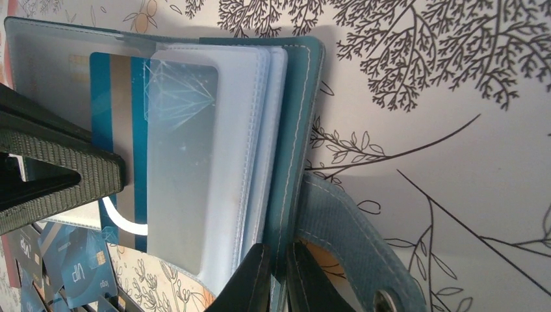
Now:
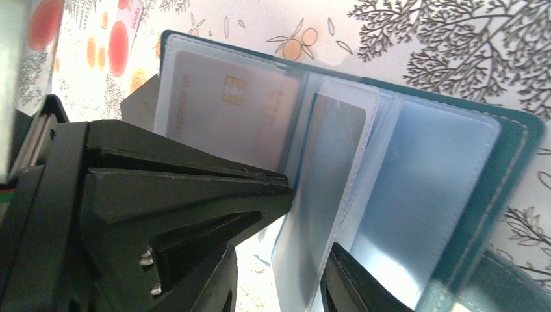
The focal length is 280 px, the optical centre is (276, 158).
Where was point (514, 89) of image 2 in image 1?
[286, 11]
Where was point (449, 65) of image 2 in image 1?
[244, 4]
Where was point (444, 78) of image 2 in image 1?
[243, 16]
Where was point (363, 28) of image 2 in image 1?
out of view
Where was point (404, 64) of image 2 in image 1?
[216, 12]
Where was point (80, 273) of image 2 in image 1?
out of view
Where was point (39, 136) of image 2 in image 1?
out of view
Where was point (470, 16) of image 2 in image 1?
out of view
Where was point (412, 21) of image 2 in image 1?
out of view
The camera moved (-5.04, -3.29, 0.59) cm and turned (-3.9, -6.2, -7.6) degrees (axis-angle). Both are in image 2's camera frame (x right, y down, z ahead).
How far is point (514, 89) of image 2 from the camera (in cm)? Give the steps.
Match in image 1: (286, 11)
Lens distortion: small
Without the rotation = (286, 11) rotated by (3.9, 6.2, 7.6) degrees = (339, -12)
Parallax in x = 339 − 514 = -175 px
Pixels from centre = 339 − 276 = 63 px
Depth = (focal length × move right − pixels from centre × move ahead) / parallax = (280 × (-5.04) − 63 × 0.59) / (-175) = (-1411.2 − 37.17) / (-175) = -1448.37 / (-175) = 8.3 cm
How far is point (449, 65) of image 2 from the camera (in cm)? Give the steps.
Match in image 1: (244, 4)
Lens distortion: small
Without the rotation = (244, 4) rotated by (3.9, 6.2, 7.6) degrees = (296, -22)
Parallax in x = 296 − 449 = -153 px
Pixels from centre = 296 − 276 = 20 px
Depth = (focal length × move right − pixels from centre × move ahead) / parallax = (280 × (-5.04) − 20 × 0.59) / (-153) = (-1411.2 − 11.8) / (-153) = -1423 / (-153) = 9.3 cm
